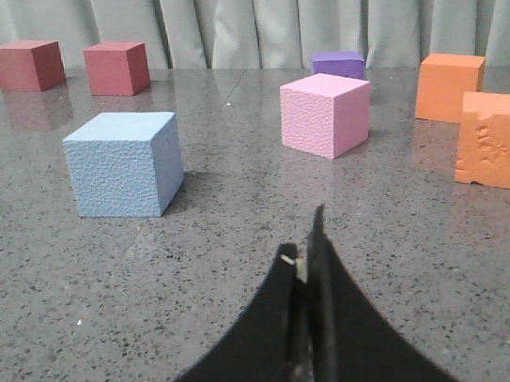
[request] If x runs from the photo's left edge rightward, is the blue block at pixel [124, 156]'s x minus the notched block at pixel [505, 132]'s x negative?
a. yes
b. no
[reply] a
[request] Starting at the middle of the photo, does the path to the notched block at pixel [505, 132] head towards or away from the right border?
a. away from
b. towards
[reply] b
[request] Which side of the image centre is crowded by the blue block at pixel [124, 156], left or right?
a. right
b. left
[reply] b
